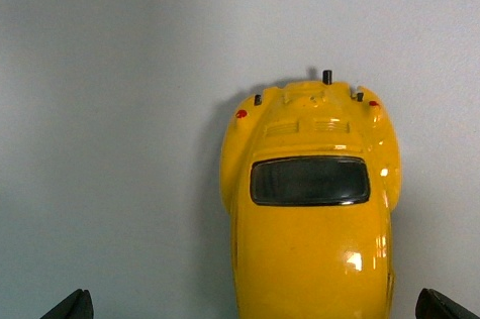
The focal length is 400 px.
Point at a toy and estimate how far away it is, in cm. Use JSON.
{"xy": [313, 263], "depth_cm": 8.2}
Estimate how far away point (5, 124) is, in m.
0.131
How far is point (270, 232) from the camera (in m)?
0.084
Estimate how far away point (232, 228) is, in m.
0.090
